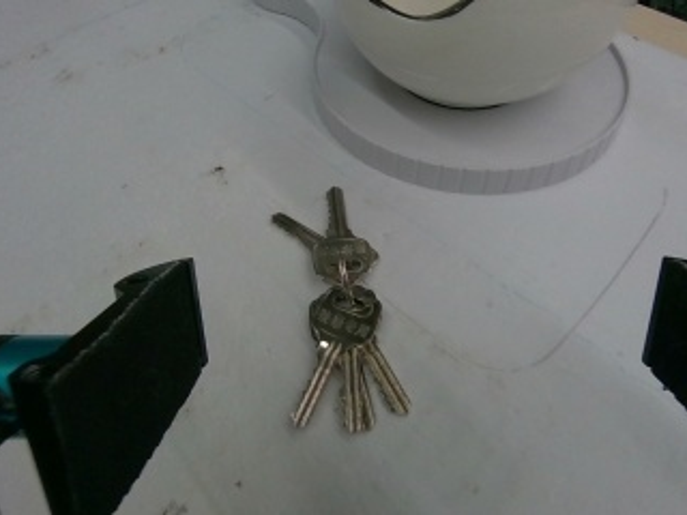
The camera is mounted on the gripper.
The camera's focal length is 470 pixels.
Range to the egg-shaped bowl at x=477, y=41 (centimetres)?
About 16.5 cm.
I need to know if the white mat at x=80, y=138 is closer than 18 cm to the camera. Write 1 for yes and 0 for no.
0
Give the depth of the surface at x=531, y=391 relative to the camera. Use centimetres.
About 15.9 cm.
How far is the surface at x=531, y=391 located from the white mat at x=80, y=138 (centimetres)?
About 24.3 cm.
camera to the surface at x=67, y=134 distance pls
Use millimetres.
About 248 mm.
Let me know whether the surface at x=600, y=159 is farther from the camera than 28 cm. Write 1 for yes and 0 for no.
0
